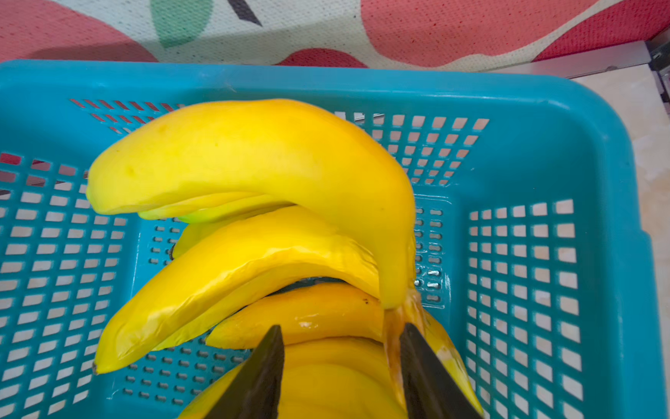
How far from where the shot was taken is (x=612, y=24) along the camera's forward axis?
0.19 meters

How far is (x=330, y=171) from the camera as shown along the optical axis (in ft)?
0.32

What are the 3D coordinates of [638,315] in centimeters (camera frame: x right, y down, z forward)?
(11.9, 3.9, 10.1)

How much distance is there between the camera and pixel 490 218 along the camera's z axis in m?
0.19

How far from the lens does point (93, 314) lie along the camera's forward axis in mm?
230

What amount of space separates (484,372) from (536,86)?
0.18 m

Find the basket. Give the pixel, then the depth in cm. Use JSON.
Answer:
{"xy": [327, 79], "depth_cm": 12.2}

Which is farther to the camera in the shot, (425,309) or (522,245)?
(425,309)

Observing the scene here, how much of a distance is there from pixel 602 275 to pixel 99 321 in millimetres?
350

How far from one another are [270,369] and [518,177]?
166 millimetres

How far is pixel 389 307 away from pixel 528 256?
105 mm

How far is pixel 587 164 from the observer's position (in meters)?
0.11

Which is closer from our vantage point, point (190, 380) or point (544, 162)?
point (544, 162)

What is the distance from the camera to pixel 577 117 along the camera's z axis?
0.11 m

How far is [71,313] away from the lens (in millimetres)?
218

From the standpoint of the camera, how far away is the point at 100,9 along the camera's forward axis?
0.507 feet

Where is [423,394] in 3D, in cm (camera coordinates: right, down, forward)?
(2.5, 4.8, 7.5)

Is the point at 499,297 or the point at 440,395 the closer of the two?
the point at 440,395
